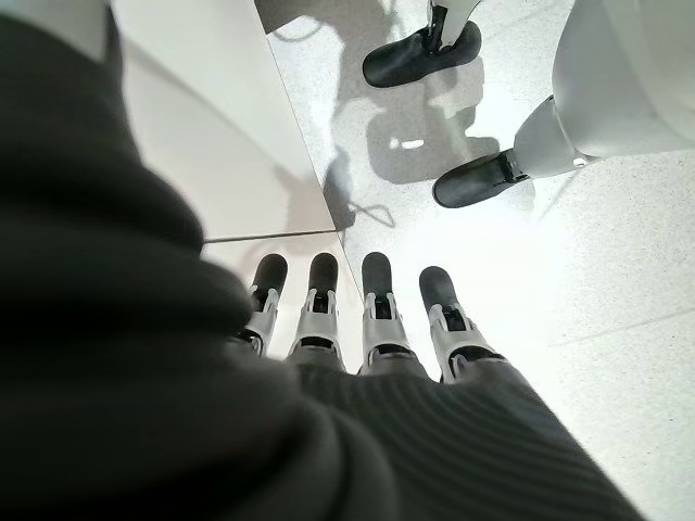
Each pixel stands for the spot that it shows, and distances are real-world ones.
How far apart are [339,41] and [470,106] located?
251 millimetres

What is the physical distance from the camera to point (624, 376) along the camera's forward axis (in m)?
0.501

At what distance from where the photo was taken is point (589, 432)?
0.520 m

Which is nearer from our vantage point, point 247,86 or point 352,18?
point 247,86

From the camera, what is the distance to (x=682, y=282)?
0.467m

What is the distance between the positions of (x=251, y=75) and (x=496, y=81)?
0.385m

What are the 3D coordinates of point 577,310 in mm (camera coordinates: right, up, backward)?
(409, -75, -510)

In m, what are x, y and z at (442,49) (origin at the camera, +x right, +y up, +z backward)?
(0.185, 0.323, -0.483)

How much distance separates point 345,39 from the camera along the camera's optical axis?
55.5cm

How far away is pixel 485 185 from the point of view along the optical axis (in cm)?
48.2

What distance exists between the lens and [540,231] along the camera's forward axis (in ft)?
1.676

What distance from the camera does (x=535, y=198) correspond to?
1.668ft

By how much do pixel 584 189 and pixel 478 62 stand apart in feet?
0.850

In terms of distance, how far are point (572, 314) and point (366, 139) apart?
0.441 meters

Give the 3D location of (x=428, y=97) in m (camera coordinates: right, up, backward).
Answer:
(0.180, 0.276, -0.533)

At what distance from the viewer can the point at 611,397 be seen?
0.508 meters

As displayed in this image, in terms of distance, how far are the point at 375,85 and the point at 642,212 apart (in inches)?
17.82

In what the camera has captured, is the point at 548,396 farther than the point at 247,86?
Yes

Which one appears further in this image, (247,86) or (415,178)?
(415,178)

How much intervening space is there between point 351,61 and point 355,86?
43 millimetres

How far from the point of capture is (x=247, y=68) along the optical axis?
1.308 feet
